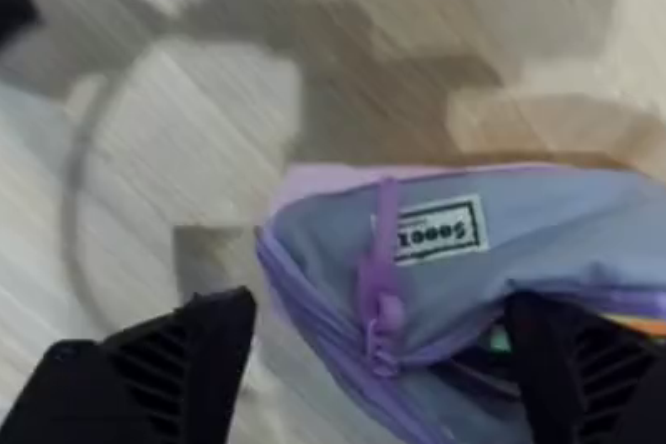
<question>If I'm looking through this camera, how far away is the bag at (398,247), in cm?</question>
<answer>Maybe 20.7 cm.</answer>
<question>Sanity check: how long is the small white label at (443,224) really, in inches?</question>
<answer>About 1.2 in.</answer>
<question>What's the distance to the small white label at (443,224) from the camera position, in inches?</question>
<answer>About 8.2 in.</answer>
